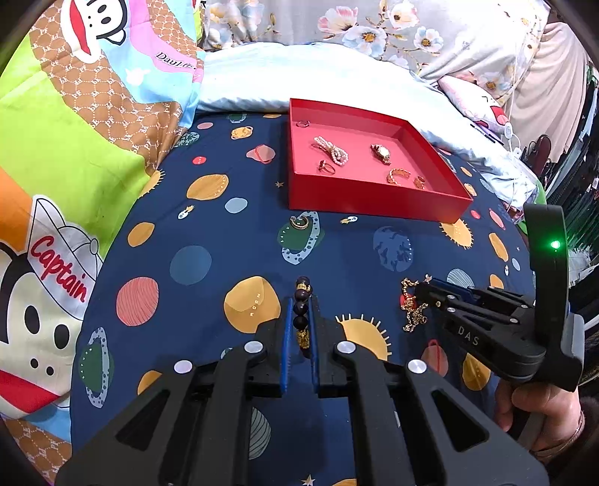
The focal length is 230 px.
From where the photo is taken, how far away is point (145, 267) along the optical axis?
0.184m

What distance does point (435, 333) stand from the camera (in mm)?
185

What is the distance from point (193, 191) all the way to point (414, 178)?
330 mm

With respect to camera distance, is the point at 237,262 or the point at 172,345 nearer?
the point at 172,345

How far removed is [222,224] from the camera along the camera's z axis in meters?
0.227

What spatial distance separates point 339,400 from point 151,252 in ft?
0.704

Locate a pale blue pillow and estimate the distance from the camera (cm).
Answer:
(318, 79), 50.4 cm

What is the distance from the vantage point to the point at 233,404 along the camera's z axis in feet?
0.161

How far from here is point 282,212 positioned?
0.248 m

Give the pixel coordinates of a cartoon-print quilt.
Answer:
(75, 150)

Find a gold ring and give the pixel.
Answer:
[300, 223]

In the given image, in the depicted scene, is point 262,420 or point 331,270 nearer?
point 262,420

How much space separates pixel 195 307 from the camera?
17.2 centimetres

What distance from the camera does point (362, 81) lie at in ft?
1.962

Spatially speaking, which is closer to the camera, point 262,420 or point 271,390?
point 271,390

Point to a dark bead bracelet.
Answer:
(301,310)

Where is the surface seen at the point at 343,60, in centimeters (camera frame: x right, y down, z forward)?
(19.7, -82.1, 78.3)

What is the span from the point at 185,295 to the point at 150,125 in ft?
0.894

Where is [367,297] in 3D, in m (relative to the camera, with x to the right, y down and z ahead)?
(0.063, 0.050, 0.201)

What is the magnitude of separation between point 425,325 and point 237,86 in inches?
20.54

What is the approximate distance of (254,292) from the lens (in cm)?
18.9
